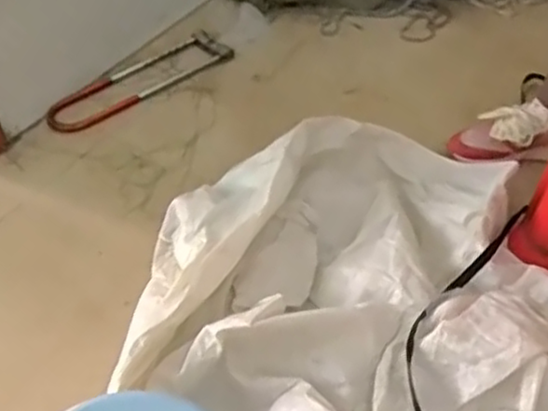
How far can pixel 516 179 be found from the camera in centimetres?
112.6

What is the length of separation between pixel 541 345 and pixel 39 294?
672mm

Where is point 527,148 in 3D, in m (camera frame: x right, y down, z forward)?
(0.402, -0.089, 1.108)

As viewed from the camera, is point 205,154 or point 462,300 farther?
point 205,154

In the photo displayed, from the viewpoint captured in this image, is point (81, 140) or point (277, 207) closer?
point (277, 207)

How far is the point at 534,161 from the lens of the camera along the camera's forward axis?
3.679 feet

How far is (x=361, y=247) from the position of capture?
964 millimetres

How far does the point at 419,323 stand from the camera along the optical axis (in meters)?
0.829

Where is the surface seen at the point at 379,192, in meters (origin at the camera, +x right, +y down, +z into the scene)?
(0.164, -0.019, 1.072)

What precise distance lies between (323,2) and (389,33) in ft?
0.521

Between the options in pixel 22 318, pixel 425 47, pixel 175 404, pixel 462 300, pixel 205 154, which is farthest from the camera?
pixel 425 47

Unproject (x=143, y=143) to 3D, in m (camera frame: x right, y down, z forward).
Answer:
(-0.235, -0.111, 1.231)

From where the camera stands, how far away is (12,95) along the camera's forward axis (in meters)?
1.239

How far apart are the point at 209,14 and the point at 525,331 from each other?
967 mm

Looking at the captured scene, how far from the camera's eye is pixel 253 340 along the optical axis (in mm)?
815

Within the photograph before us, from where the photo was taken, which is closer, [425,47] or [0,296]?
[0,296]

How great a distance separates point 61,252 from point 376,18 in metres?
0.852

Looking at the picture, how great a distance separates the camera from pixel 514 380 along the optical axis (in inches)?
30.28

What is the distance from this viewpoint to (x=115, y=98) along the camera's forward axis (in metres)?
1.286

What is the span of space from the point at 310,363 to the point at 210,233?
25.2 cm

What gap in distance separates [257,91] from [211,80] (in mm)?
108

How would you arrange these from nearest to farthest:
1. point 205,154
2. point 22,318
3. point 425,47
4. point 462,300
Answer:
point 462,300 → point 22,318 → point 205,154 → point 425,47

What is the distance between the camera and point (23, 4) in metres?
1.169
